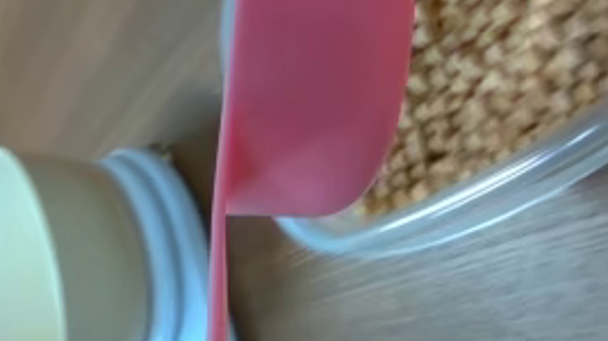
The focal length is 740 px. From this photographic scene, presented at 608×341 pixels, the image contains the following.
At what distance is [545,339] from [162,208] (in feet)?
0.781

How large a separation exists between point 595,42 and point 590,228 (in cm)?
7.3

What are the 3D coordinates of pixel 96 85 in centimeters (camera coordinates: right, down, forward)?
(-15.8, -6.5, 55.4)

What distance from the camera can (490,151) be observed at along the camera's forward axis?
0.738ft

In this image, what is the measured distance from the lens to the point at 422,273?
1.017 ft

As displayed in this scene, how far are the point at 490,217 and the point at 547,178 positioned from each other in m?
0.022

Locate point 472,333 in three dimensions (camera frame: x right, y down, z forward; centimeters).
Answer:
(6.5, 6.4, 29.1)

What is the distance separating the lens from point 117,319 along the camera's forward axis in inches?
15.69

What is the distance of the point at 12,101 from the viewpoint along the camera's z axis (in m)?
0.730

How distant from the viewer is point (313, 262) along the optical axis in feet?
1.201

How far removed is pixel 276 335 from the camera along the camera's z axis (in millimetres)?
398

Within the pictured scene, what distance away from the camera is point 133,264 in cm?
41.0

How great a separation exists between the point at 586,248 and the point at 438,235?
69 millimetres

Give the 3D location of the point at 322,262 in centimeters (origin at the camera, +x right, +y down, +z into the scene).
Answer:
(0.8, 4.5, 35.9)

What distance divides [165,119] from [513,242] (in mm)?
265

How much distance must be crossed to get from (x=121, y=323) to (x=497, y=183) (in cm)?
27.6

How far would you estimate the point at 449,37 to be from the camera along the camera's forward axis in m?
0.241

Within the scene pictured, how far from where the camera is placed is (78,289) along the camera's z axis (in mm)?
376
